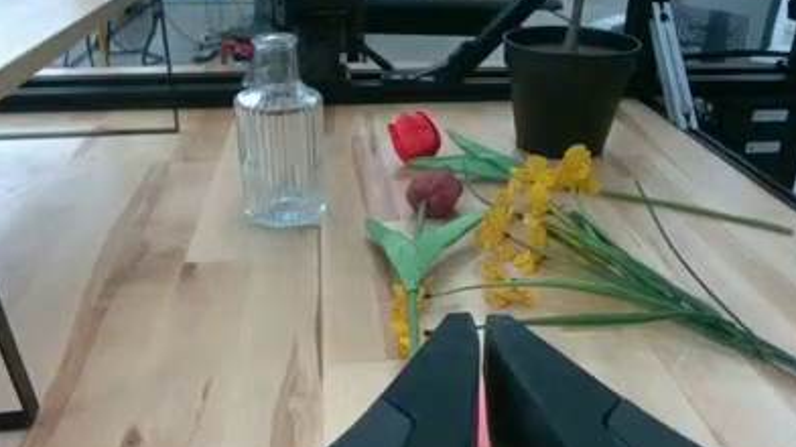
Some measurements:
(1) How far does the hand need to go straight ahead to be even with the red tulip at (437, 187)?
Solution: ~415 millimetres
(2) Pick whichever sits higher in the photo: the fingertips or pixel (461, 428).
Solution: The fingertips
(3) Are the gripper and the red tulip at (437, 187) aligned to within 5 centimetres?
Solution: No
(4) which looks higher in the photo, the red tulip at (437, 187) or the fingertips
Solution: The red tulip at (437, 187)
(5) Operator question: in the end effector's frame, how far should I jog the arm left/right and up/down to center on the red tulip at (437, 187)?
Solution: 1 millimetre to the right; 96 millimetres down
